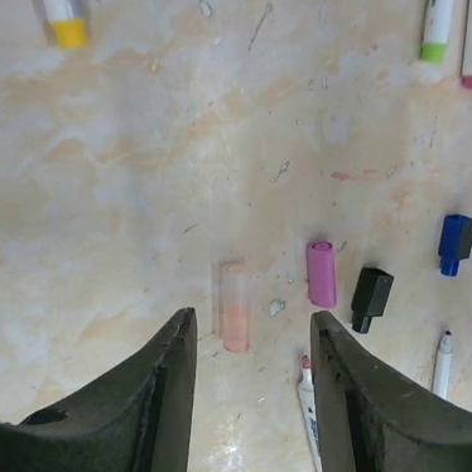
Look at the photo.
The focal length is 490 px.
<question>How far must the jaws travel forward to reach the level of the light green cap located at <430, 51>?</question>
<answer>About 12.8 cm.</answer>
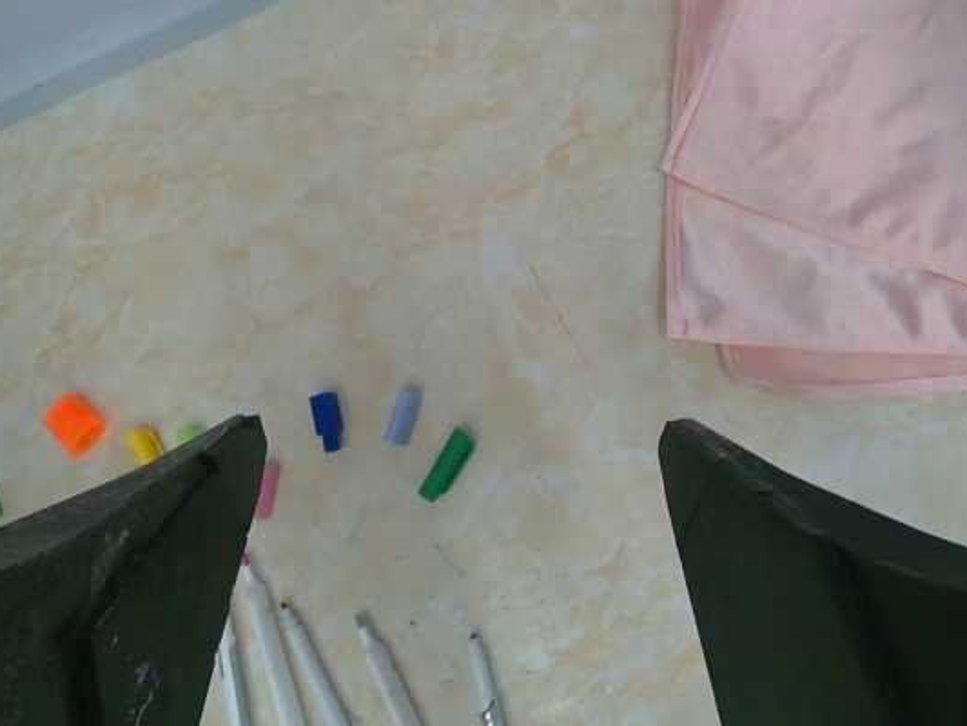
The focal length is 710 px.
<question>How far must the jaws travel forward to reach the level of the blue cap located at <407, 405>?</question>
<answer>About 14.7 cm.</answer>
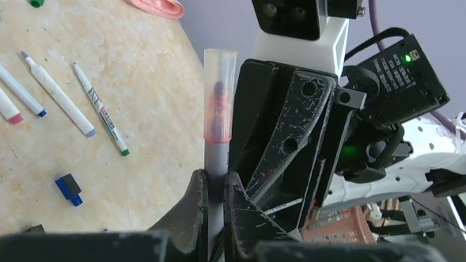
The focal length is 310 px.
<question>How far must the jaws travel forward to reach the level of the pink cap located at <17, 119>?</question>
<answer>About 11.7 cm.</answer>
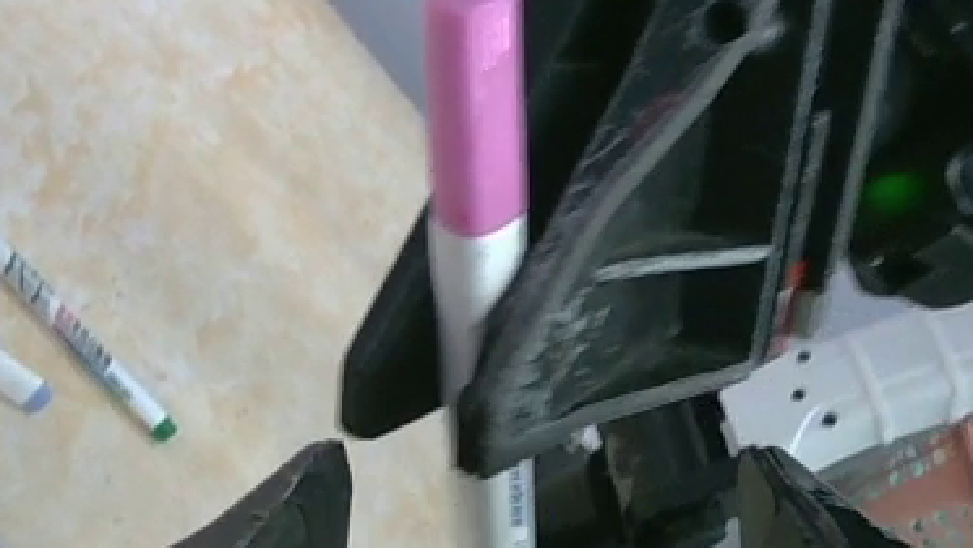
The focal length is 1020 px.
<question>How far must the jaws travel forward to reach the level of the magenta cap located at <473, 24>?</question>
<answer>About 2.6 cm.</answer>
